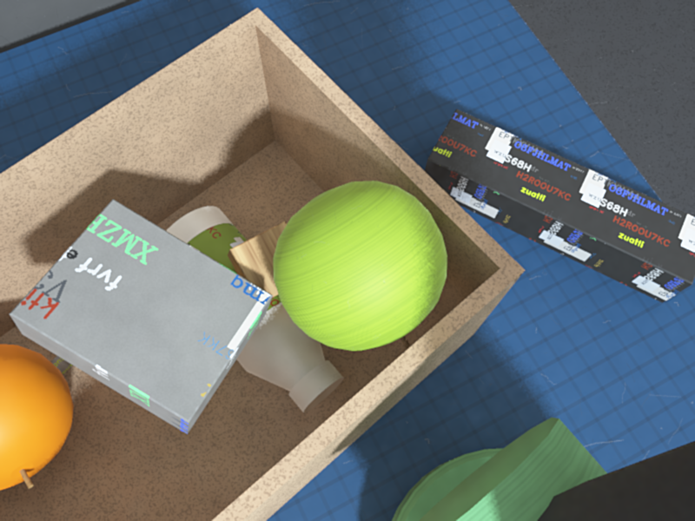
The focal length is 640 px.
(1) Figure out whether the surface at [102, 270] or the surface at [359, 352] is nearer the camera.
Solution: The surface at [102, 270]
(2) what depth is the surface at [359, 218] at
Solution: 0.265 m
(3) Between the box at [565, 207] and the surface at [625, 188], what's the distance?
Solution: 0.041 m
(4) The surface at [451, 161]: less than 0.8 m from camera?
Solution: Yes
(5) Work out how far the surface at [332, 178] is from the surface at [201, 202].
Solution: 0.095 m
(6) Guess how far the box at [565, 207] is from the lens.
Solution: 0.395 m
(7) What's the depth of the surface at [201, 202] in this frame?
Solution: 0.433 m
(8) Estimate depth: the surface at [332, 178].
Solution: 0.404 m
